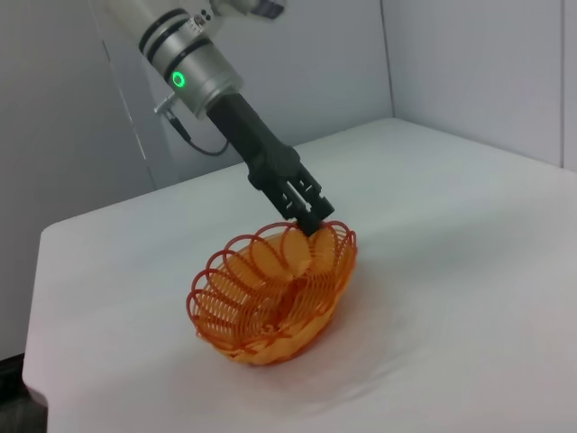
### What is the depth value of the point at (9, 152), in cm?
Somewhere near 102.4 cm.

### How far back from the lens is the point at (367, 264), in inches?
19.9 in from the camera.

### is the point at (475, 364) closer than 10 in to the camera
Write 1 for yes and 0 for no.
0

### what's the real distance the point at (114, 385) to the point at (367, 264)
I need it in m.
That's roughly 0.237 m.

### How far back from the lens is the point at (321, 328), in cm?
It's roughly 38.9 cm from the lens.

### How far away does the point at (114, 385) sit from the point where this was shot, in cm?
That's 42.5 cm.

